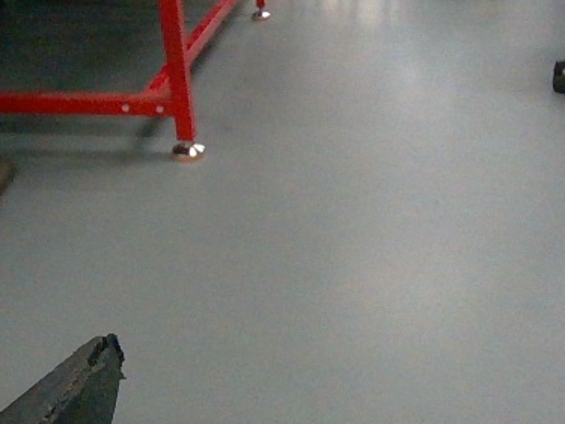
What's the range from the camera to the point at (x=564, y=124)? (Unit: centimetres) 162.8 centimetres.
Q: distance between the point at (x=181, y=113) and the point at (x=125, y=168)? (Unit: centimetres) Around 18.5 centimetres.
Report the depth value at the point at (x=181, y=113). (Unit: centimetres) I'd say 140.3 centimetres.
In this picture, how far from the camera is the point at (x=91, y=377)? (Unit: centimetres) It's about 9.1 centimetres away.
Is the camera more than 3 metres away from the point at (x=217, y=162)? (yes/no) no
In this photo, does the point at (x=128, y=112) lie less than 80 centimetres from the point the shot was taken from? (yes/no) no
